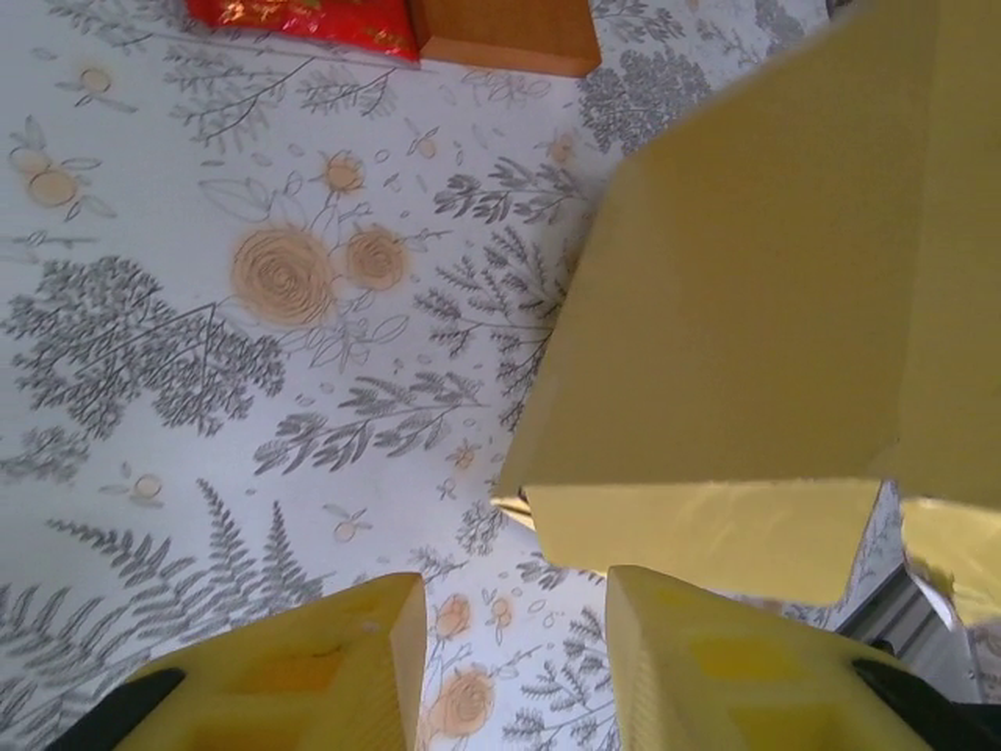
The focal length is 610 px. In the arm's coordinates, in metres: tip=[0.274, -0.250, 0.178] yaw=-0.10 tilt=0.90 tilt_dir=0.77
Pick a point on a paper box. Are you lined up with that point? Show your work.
Paper box: at (756, 343)
Where the gripper would land if it went straight down: (232, 542)
Error right in the picture ≈ 0.106 m
Error up in the picture ≈ 0.060 m
Picture right, in the arm's axes = (cos(yaw), sin(yaw)) = (cos(-0.10), sin(-0.10)) = (0.995, -0.100)
Picture up, in the arm's axes = (-sin(yaw), cos(yaw)) = (0.100, 0.995)
Move = error right × picture right + error up × picture up = 0.106 × (0.995, -0.100) + 0.060 × (0.100, 0.995) = (0.111, 0.049) m
Goal = tip + move = (0.274, -0.250) + (0.111, 0.049) = (0.385, -0.201) m
Distance to move = √(0.111² + 0.049²) = 0.121 m
Lined up (within 0.02 m)? 0.121 ≥ 0.02, so no
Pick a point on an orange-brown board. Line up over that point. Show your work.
Orange-brown board: at (516, 35)
Where the gripper would land if it went straight down: (232, 542)
Error right in the picture ≈ 0.113 m
Error up in the picture ≈ 0.248 m
Picture right, in the arm's axes = (cos(yaw), sin(yaw)) = (cos(-0.10), sin(-0.10)) = (0.995, -0.100)
Picture up, in the arm's axes = (-sin(yaw), cos(yaw)) = (0.100, 0.995)
Move = error right × picture right + error up × picture up = 0.113 × (0.995, -0.100) + 0.248 × (0.100, 0.995) = (0.137, 0.235) m
Goal = tip + move = (0.274, -0.250) + (0.137, 0.235) = (0.411, -0.015) m
Distance to move = √(0.137² + 0.235²) = 0.272 m
Lined up before moving (within 0.02 m)? 0.272 ≥ 0.02, so no
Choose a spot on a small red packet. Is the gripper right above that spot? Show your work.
Small red packet: at (366, 24)
Where the gripper would land if it went straight down: (232, 542)
Error right in the picture ≈ 0.034 m
Error up in the picture ≈ 0.216 m
Picture right, in the arm's axes = (cos(yaw), sin(yaw)) = (cos(-0.10), sin(-0.10)) = (0.995, -0.100)
Picture up, in the arm's axes = (-sin(yaw), cos(yaw)) = (0.100, 0.995)
Move = error right × picture right + error up × picture up = 0.034 × (0.995, -0.100) + 0.216 × (0.100, 0.995) = (0.055, 0.212) m
Goal = tip + move = (0.274, -0.250) + (0.055, 0.212) = (0.329, -0.038) m
Distance to move = √(0.055² + 0.212²) = 0.219 m
Lined up (within 0.02 m)? 0.219 ≥ 0.02, so no
